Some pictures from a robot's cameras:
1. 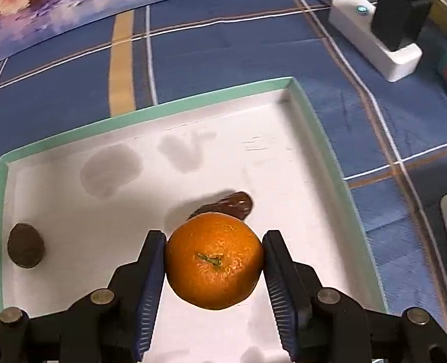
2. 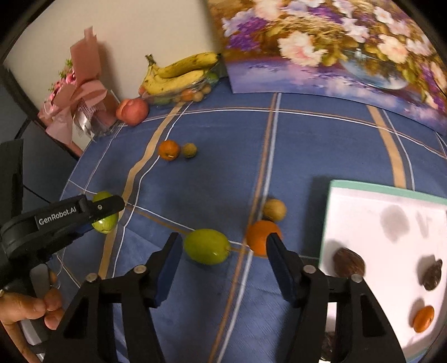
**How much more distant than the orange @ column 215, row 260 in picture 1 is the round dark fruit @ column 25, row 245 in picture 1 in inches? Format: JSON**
{"answer_in": 4.3}

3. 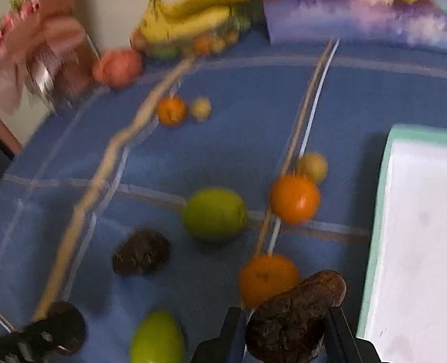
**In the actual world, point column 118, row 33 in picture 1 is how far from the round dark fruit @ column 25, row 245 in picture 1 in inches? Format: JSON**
{"answer_in": 10.7}

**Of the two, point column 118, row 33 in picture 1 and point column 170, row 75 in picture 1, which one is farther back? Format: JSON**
{"answer": "point column 118, row 33 in picture 1"}

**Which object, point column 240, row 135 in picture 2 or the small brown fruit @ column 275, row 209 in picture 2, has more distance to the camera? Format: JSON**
{"answer": "point column 240, row 135 in picture 2"}

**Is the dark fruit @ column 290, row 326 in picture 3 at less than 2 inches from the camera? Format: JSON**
{"answer": false}

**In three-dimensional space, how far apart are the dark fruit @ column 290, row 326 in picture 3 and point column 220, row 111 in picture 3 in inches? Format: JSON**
{"answer_in": 10.7}

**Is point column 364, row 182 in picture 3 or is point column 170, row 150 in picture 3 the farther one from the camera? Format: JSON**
{"answer": "point column 170, row 150 in picture 3"}

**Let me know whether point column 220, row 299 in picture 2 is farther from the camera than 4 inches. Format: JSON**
{"answer": true}

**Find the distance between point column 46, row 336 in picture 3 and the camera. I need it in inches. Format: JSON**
{"answer_in": 5.1}

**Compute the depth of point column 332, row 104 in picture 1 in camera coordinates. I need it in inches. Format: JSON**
{"answer_in": 10.4}

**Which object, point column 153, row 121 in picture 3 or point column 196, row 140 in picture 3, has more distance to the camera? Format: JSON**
{"answer": "point column 153, row 121 in picture 3"}

